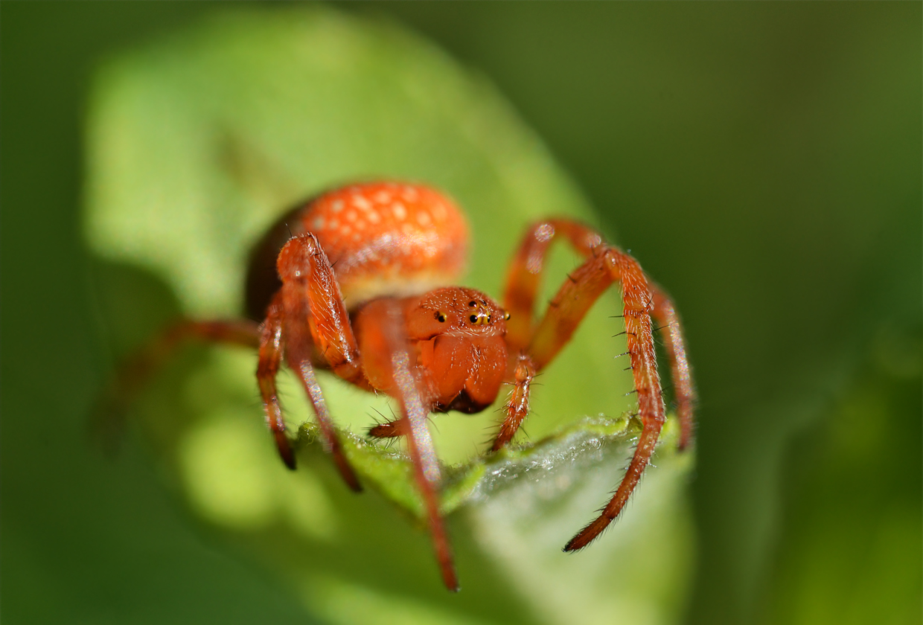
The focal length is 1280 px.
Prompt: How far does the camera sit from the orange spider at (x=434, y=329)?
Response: 3.7 centimetres

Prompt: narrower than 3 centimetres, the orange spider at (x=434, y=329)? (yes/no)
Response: yes

